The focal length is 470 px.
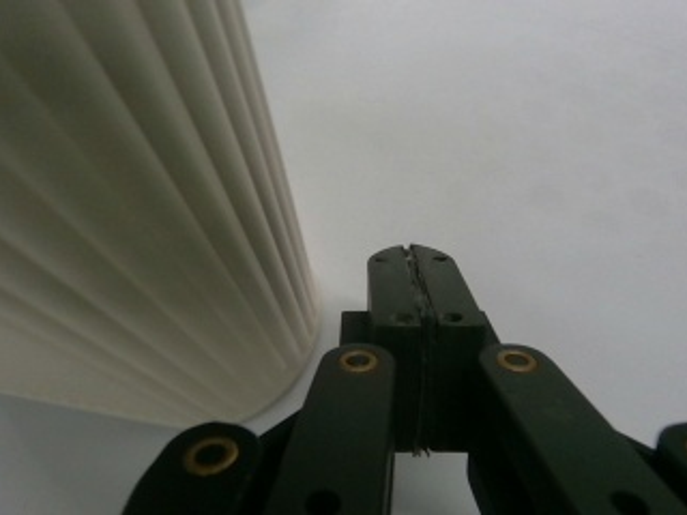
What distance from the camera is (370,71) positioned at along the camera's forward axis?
6.70 inches

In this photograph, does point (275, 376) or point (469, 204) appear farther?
point (469, 204)

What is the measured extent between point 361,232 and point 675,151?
104mm

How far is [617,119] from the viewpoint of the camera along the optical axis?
0.151 metres

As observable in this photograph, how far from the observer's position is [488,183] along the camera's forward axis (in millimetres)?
143

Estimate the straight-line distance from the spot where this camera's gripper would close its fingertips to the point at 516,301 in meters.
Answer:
0.035

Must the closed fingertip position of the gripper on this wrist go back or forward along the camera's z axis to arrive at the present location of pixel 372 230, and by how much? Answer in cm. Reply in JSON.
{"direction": "forward", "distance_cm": 2.6}

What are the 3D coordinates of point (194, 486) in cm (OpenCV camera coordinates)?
(-1.6, 2.5, 5.2)

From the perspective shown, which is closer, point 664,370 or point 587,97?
point 664,370

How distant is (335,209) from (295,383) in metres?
0.061

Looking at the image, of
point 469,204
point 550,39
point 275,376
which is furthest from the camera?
point 550,39

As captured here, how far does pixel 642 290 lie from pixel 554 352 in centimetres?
3.2

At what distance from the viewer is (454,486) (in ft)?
0.342

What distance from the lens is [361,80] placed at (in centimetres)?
16.8

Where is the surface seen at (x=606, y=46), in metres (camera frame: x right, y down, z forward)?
(0.098, -0.079, 0.168)

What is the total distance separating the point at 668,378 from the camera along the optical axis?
0.363 ft

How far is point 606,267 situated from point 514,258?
2.5 centimetres

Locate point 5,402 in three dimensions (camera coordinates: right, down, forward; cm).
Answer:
(-8.6, 3.7, 12.3)

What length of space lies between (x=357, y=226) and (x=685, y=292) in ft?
0.302

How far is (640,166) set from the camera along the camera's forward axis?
14.1cm

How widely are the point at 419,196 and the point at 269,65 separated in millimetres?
81

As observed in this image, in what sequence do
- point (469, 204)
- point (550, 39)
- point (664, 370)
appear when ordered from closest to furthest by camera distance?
point (664, 370)
point (469, 204)
point (550, 39)

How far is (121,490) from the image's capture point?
0.361 ft

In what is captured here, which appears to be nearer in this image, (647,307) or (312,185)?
(647,307)

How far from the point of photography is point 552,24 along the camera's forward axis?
0.577 feet

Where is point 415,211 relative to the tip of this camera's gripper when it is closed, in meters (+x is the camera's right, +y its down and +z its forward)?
(0.007, -0.020, 0.028)

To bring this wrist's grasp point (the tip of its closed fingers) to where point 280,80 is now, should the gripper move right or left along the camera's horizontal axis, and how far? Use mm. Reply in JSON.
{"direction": "left", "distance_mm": 37}
